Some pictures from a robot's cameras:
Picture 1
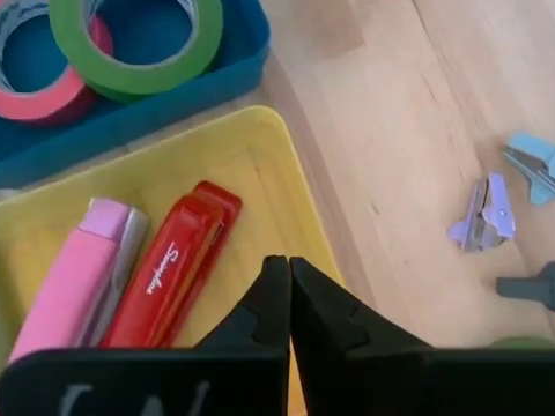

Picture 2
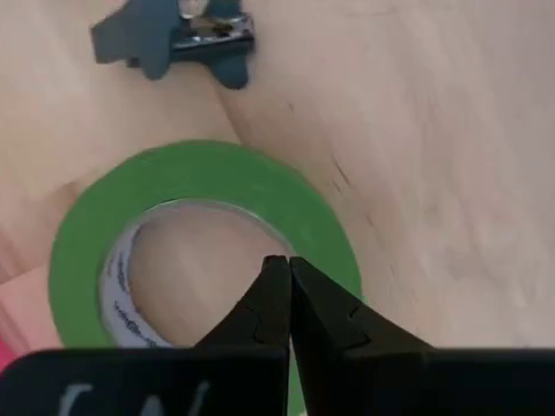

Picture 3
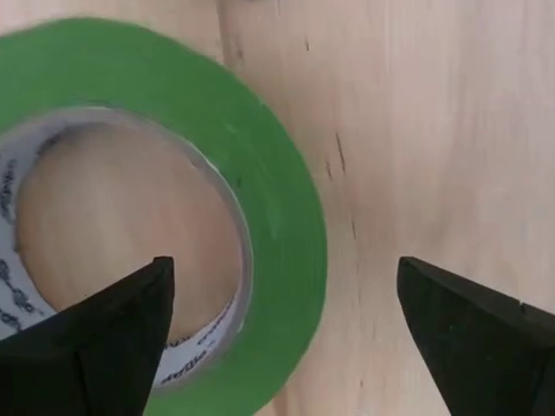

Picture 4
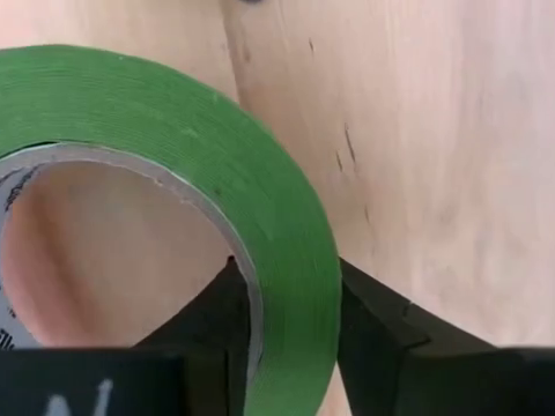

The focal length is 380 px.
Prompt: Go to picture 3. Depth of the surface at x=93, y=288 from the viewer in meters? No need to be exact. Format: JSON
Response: {"result_m": 0.12}

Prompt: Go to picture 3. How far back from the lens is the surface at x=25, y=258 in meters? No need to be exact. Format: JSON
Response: {"result_m": 0.12}

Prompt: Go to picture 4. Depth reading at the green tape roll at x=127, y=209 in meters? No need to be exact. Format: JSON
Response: {"result_m": 0.12}

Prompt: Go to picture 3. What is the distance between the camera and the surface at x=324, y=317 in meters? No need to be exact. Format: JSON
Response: {"result_m": 0.13}

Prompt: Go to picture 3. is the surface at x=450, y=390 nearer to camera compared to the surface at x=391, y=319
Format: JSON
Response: {"result": true}

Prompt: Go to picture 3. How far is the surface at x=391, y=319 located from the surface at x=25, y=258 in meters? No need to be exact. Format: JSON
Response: {"result_m": 0.12}

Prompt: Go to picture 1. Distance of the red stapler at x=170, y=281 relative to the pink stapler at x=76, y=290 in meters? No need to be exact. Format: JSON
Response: {"result_m": 0.06}

